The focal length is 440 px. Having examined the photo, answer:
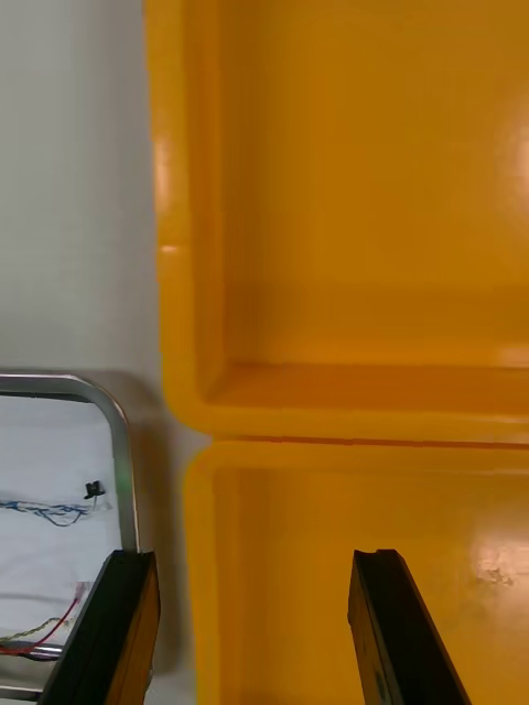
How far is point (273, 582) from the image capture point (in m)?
0.309

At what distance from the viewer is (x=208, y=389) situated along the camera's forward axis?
0.226 metres

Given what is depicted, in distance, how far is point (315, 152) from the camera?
24.2 centimetres

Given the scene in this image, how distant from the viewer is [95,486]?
0.306 metres

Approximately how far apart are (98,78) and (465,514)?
13.74 inches

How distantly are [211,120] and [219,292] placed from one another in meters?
0.095

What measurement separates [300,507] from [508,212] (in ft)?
0.721

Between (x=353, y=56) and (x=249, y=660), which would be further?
(x=249, y=660)

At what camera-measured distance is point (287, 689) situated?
33.1cm

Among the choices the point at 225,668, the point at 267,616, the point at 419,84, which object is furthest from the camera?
the point at 267,616

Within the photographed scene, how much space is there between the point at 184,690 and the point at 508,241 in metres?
0.402

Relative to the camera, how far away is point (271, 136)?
0.242 meters

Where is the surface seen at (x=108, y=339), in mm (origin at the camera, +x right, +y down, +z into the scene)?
(-95, -8, 282)

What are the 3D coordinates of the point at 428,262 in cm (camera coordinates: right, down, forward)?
(9.9, -5.1, 24.8)

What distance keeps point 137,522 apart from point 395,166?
27.2 cm

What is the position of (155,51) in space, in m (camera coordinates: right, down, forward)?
(-0.043, -0.129, 0.185)

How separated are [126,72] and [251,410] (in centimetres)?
20.2

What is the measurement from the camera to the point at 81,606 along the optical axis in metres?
0.334

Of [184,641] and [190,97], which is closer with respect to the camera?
[190,97]

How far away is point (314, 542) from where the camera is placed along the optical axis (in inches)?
11.76

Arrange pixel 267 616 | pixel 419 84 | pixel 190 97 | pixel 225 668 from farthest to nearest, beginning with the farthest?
1. pixel 267 616
2. pixel 225 668
3. pixel 419 84
4. pixel 190 97

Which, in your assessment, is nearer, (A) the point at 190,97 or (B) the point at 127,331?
(A) the point at 190,97

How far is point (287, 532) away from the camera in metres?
0.299
